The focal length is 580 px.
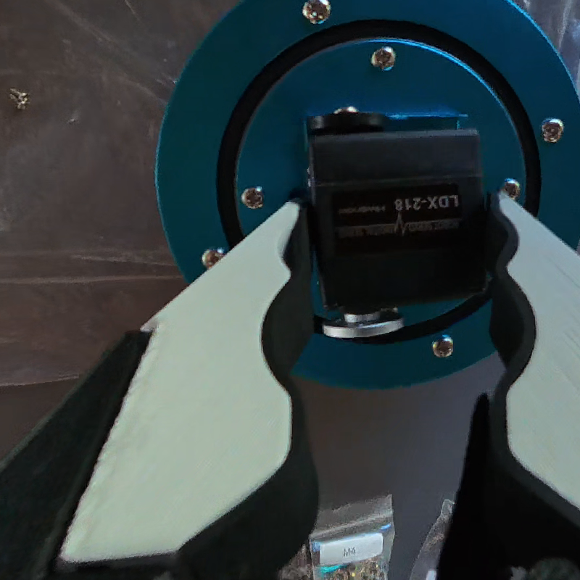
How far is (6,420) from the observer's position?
272 mm

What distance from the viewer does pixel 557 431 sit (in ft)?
0.231

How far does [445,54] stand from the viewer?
0.147 meters

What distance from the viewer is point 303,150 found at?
15.7cm

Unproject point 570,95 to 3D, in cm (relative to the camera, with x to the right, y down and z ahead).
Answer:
(7.8, -5.4, 14.7)

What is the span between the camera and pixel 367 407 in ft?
0.862

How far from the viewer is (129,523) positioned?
0.233 ft

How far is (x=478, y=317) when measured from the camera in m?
0.169

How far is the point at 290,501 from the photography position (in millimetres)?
74

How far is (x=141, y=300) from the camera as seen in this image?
0.252 meters
